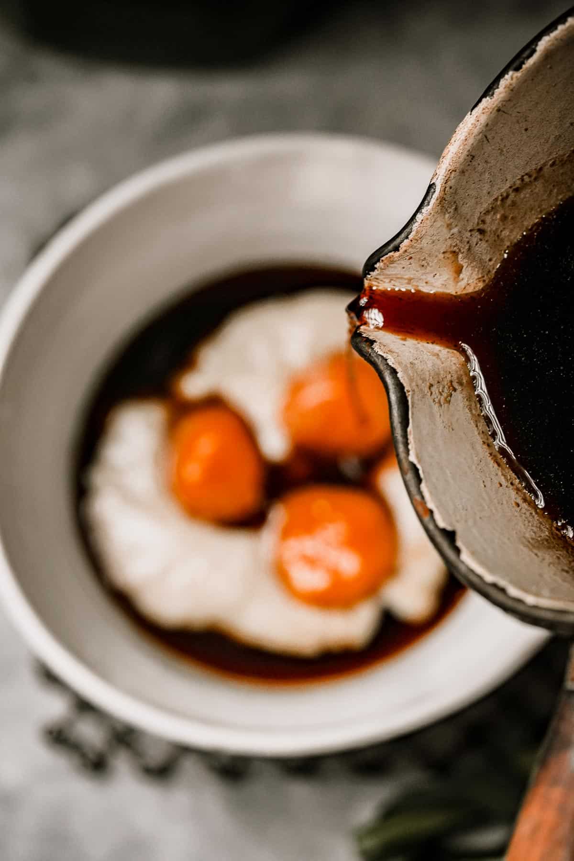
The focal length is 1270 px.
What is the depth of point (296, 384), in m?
0.35
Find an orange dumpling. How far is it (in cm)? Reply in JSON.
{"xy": [334, 545], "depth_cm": 33.4}
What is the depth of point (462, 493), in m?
0.23
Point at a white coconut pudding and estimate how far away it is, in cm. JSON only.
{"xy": [261, 492], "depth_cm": 34.8}
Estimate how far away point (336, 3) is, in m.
0.38
